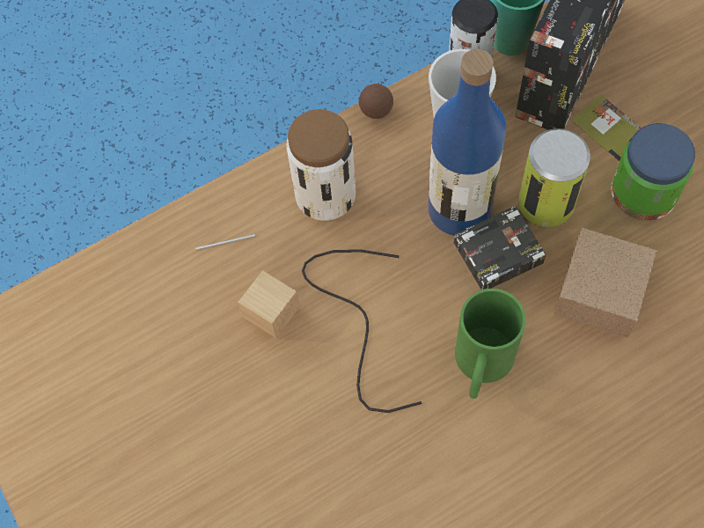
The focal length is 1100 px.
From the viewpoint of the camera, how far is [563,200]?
122.9 centimetres

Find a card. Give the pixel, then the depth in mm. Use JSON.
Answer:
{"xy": [606, 126], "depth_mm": 1348}

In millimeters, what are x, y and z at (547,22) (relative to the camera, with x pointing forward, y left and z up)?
(1219, -217, 268)

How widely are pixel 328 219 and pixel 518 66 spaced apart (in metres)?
0.32

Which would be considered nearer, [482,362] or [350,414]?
[482,362]

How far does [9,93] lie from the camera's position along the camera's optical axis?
2.49m

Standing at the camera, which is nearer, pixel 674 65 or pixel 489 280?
pixel 489 280

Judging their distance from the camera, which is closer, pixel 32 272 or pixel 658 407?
pixel 658 407

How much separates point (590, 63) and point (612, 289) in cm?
29.7

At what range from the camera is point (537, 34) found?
121.3 centimetres

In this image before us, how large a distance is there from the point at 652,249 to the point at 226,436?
20.25 inches

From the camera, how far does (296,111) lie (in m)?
2.44

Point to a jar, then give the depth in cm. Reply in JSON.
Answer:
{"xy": [653, 172], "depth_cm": 120.7}

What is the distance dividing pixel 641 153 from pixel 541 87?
0.473 feet

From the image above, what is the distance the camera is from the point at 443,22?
252.7 cm

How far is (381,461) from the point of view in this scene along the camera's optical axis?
1.19m

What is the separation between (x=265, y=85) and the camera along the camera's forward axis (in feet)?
8.12

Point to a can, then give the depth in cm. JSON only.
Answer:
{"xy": [553, 177], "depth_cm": 118.7}

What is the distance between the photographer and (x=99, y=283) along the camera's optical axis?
1.29 meters

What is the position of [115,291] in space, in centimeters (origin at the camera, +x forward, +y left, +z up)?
(128.1, 27.5, -3.2)
